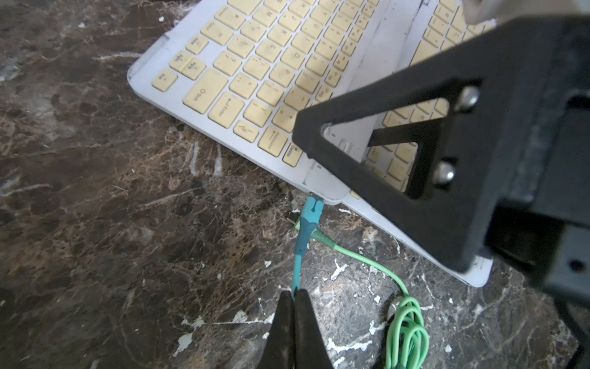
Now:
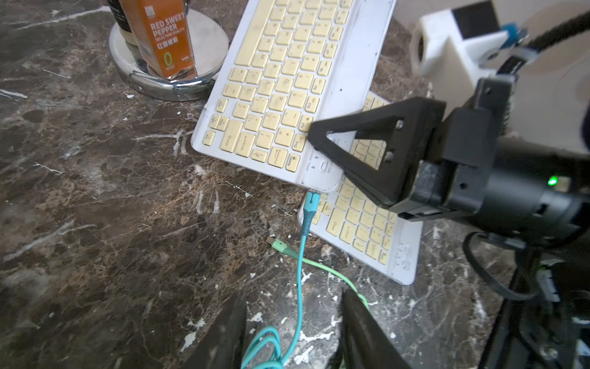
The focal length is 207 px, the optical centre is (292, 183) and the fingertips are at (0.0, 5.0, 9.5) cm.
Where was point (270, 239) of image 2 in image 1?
[293, 216]
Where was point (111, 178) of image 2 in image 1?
[67, 117]
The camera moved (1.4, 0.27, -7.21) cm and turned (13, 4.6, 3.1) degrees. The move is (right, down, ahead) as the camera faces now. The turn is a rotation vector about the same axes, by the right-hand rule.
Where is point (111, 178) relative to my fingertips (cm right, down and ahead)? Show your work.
In image 1: (67, 117)
Lens distortion: small
Corrected for the turn = (67, 117) rotated by (-13, -4.6, -3.1) degrees = (36, 175)
Parallax in x = 36 - 111 = -75 px
Pixels from centre = 36 - 292 = -256 px
Depth = (focal length * move right - pixels from centre * move ahead) / parallax = (207 * 1.4 - (-256) * (-7.21)) / (-75) = (289.8 - 1845.76) / (-75) = -1555.96 / (-75) = 20.7 cm
Right of the camera = (x - centre x) * depth / focal length = (111 - 292) * 20.7 / 207 = -18.1 cm
Down from the camera = (y - centre y) * depth / focal length = (178 - 183) * 20.7 / 207 = -0.5 cm
From the fingertips = (right, down, depth) - fingertips = (-18.1, -0.5, 20.7) - (0.0, 5.0, 9.5) = (-18.1, -5.5, 11.2) cm
Between the fingers? no
